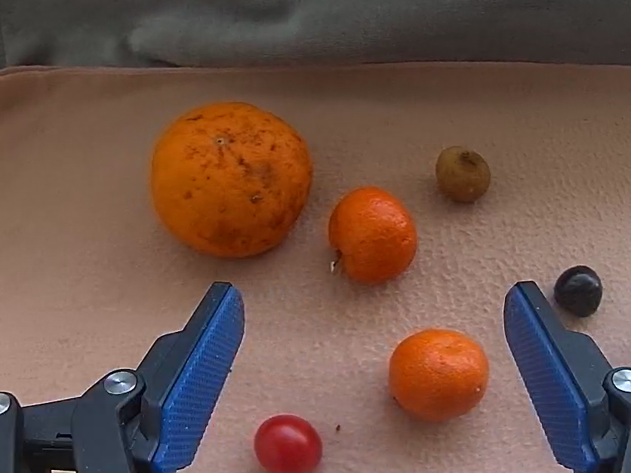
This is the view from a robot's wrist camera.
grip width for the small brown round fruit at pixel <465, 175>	2.8 cm.
